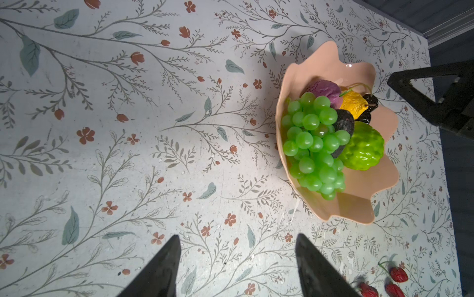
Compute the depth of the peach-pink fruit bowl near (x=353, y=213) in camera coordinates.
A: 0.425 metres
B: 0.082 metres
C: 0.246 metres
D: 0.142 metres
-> C: 0.246 metres
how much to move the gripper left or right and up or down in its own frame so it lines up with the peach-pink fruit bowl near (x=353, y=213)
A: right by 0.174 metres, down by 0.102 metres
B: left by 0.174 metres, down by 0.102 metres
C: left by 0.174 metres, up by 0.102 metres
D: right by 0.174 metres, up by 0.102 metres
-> A: right by 0.174 metres, down by 0.102 metres
